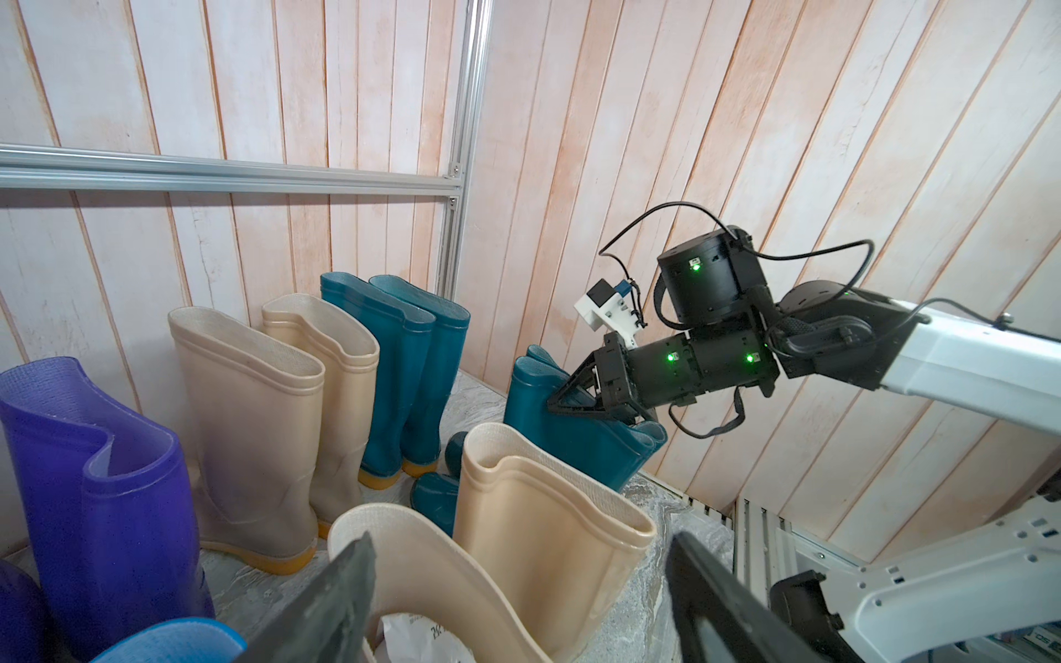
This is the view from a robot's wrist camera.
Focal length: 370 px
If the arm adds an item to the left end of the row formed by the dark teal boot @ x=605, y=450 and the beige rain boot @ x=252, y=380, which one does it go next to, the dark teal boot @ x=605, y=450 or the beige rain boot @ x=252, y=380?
the beige rain boot
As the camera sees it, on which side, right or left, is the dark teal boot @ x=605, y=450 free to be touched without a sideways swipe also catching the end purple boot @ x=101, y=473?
right
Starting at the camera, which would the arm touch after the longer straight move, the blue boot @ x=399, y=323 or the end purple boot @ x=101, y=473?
the blue boot
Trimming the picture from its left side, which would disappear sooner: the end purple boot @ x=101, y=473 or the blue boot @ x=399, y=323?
the end purple boot
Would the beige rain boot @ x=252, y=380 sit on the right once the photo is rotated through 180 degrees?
yes
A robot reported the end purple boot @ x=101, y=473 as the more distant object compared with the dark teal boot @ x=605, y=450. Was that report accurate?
no
